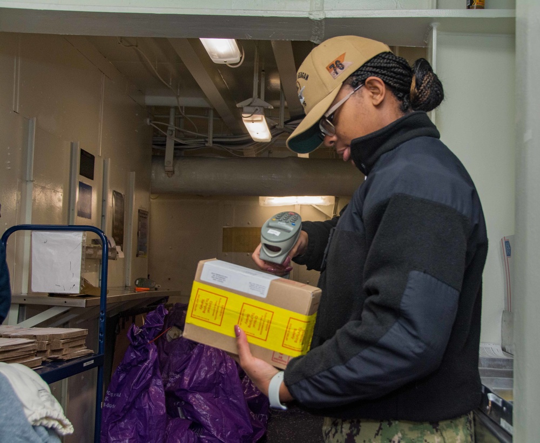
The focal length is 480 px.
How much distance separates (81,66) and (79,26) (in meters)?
1.74

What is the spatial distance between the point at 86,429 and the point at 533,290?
300 centimetres

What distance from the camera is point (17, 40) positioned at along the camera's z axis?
2449mm

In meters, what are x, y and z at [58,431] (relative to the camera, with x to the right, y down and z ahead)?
(-0.55, 0.55, 1.25)

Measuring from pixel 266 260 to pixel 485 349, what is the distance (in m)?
0.81

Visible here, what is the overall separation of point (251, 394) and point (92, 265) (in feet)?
4.65

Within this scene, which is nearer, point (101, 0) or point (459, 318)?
point (459, 318)

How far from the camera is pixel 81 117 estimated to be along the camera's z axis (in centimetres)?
322

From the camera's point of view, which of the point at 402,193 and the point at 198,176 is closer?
the point at 402,193

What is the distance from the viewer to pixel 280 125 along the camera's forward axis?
13.7 ft

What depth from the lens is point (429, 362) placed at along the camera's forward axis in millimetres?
756

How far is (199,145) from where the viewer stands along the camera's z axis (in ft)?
15.4

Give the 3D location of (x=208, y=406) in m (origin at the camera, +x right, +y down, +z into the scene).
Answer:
(-0.36, 1.09, 2.84)

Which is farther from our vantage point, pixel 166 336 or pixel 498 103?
pixel 166 336

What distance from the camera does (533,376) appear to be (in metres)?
0.82

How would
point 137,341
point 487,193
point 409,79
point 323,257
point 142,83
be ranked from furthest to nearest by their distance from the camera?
point 142,83, point 137,341, point 487,193, point 323,257, point 409,79

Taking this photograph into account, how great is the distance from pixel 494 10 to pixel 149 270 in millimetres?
5092

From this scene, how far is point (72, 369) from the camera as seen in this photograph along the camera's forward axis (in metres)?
1.99

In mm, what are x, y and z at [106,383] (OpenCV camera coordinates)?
(-1167, 1158, 3428)

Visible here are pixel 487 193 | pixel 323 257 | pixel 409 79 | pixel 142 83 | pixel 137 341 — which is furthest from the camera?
pixel 142 83

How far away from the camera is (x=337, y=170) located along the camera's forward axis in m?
4.53

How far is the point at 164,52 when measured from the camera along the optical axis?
11.6 feet

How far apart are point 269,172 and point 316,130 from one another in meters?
3.43
